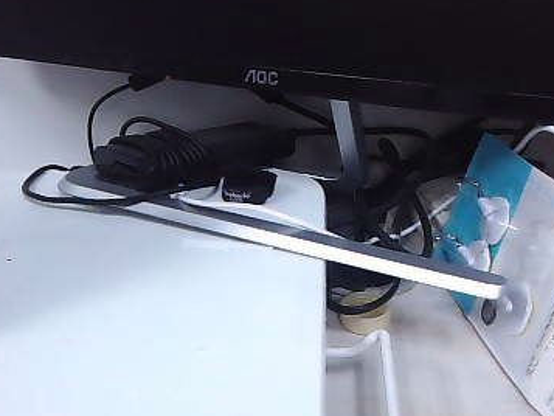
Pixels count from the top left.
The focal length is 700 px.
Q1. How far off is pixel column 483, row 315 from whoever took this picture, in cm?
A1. 43.1 cm

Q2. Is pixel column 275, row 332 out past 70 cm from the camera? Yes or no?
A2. no

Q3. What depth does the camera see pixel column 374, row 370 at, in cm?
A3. 36.5 cm

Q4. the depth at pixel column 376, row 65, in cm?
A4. 41.5 cm

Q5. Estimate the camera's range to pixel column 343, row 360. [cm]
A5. 39.9 cm

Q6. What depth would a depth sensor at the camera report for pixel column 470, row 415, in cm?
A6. 37.1 cm

